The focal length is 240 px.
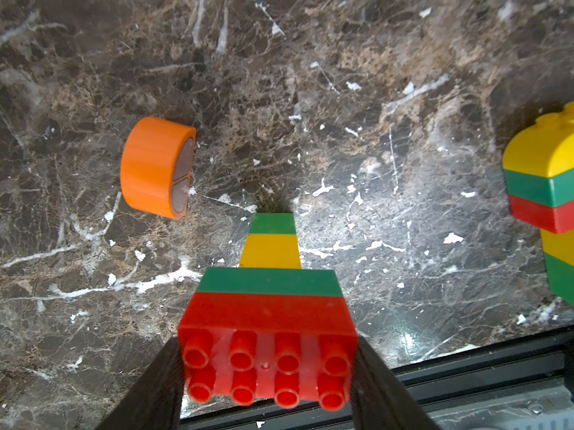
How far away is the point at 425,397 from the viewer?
25.6cm

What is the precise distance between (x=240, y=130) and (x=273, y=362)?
13.8cm

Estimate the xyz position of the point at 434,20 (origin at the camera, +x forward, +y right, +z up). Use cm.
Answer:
(15.5, 8.8, 11.0)

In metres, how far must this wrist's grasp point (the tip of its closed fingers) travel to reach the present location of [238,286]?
0.026

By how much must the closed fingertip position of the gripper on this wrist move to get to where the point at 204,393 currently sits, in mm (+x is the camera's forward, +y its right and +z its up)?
(-9, -22, -11)

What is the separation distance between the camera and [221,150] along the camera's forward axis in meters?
0.173

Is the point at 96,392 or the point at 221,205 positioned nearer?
the point at 221,205

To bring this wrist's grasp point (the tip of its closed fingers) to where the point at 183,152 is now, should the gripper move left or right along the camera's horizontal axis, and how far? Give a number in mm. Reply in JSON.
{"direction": "left", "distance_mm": 59}

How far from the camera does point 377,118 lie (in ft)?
0.562

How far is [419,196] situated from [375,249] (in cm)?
5.0

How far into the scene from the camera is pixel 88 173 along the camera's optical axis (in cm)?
17.4

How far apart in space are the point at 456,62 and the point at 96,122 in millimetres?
247

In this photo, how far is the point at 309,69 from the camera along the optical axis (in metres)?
0.160

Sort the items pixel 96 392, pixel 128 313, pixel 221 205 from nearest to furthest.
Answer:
pixel 221 205 < pixel 128 313 < pixel 96 392

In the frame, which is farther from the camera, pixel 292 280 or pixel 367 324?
pixel 367 324

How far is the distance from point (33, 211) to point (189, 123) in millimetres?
156

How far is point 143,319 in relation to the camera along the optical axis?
21.9cm

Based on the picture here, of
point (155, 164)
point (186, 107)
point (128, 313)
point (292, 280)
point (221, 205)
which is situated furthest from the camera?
point (128, 313)

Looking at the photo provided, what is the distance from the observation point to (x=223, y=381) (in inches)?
3.47

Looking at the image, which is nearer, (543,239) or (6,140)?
(6,140)

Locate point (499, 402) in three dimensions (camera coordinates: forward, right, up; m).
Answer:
(0.255, 0.205, -0.172)

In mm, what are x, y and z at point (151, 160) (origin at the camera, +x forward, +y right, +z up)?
(139, -83, 31)

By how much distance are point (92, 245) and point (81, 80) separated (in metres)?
0.122

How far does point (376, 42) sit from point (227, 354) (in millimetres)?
182

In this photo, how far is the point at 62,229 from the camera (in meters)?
0.188

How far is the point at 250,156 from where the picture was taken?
0.176 m

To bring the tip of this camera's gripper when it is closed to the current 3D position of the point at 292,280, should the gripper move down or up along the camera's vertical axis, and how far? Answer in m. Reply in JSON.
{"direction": "up", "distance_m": 0.023}
